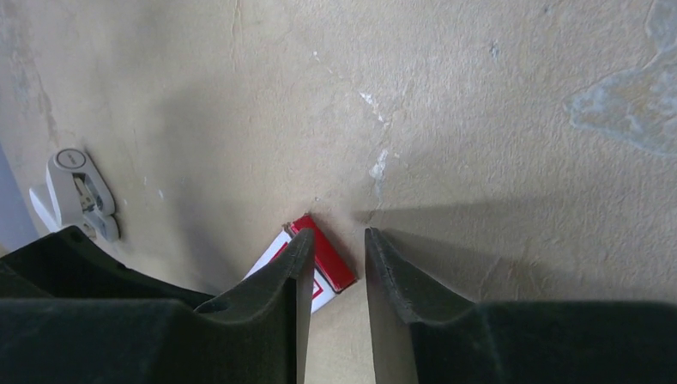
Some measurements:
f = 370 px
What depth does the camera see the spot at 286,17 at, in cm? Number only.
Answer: 14.7
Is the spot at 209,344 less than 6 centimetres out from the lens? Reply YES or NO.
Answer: YES
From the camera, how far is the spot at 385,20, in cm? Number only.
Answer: 12.2
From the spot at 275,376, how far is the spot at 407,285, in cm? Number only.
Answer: 3.6
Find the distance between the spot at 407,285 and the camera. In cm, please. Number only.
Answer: 8.6
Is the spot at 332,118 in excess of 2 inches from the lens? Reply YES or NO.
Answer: YES
